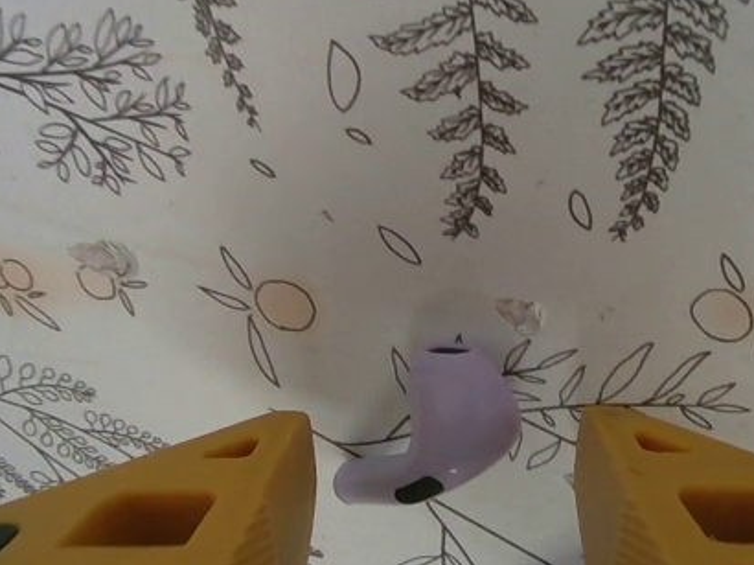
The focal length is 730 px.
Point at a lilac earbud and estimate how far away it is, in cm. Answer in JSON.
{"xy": [466, 418], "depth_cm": 8.8}
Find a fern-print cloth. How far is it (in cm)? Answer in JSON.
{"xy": [282, 65], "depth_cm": 8.5}
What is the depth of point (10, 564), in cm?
5.9
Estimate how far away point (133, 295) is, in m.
0.102
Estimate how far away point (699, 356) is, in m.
0.091
